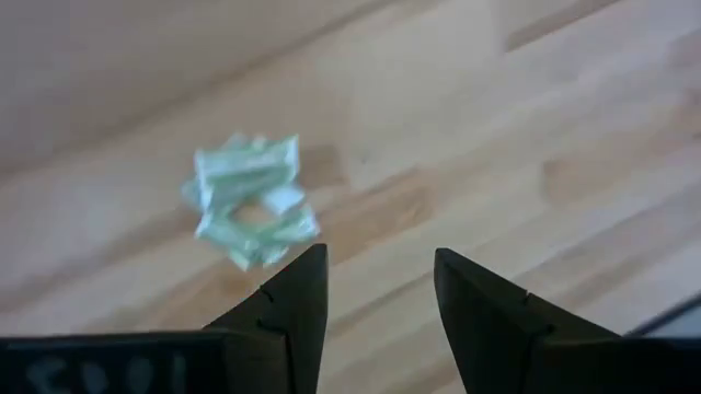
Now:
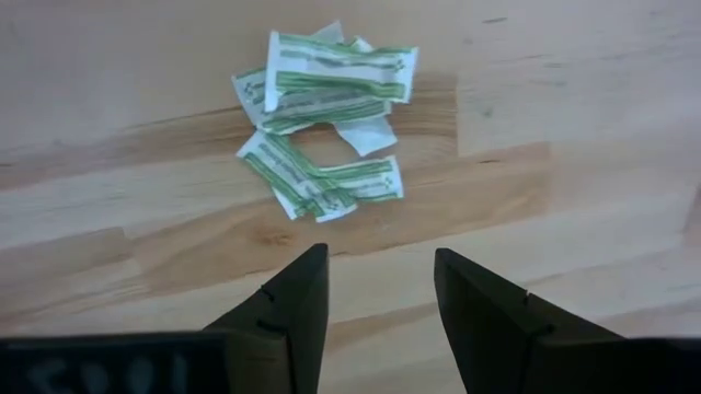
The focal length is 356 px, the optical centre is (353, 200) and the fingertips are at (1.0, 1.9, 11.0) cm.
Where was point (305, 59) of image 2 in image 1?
[224, 162]
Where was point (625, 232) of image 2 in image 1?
[499, 212]
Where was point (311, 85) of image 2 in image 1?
[232, 177]
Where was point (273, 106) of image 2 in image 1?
[209, 197]
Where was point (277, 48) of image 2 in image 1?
[202, 161]
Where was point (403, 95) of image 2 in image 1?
[294, 168]
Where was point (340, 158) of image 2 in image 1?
[268, 218]
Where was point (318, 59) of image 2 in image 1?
[232, 160]
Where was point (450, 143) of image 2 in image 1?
[342, 188]
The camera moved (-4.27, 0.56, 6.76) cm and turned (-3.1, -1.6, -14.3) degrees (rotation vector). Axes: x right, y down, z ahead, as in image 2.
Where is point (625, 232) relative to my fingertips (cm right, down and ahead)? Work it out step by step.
Match in image 1: (499, 212)
Lens distortion: small
Corrected for the turn = (499, 212) rotated by (3.1, 1.6, 14.3) degrees = (505, 230)
Disparity in x = 505 - 625 = -120 px
Pixels from centre = 505 - 353 = 152 px
Depth = (focal length · move right - pixels from centre · move ahead) / disparity = (356 · (-4.27) - 152 · 6.76) / (-120) = (-1520.12 - 1027.52) / (-120) = -2547.64 / (-120) = 21.2 cm
Right of the camera ≈ 16.5 cm
Down from the camera ≈ 2.0 cm
Offset = (right, down, depth) - fingertips = (16.5, 2.0, 21.2) - (1.0, 1.9, 11.0) = (15.5, 0.1, 10.2) cm
If I closed now, would that point be between the fingertips? no
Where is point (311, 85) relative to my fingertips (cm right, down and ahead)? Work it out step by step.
Match in image 1: (232, 177)
Lens distortion: small
Corrected for the turn = (232, 177) rotated by (3.1, 1.6, 14.3) degrees = (254, 130)
Disparity in x = 254 - 311 = -57 px
Pixels from centre = 254 - 353 = -99 px
Depth = (focal length · move right - pixels from centre · move ahead) / disparity = (356 · (-4.27) - (-99) · 6.76) / (-57) = (-1520.12 - (-669.24)) / (-57) = -850.88 / (-57) = 14.9 cm
Right of the camera = (x - centre x) · depth / focal length = (311 - 353) · 14.9 / 356 = -1.8 cm
Down from the camera = (y - centre y) · depth / focal length = (85 - 200) · 14.9 / 356 = -4.8 cm
Offset = (right, down, depth) - fingertips = (-1.8, -4.8, 14.9) - (1.0, 1.9, 11.0) = (-2.8, -6.7, 3.9) cm
If I closed now, would that point be between the fingertips? no
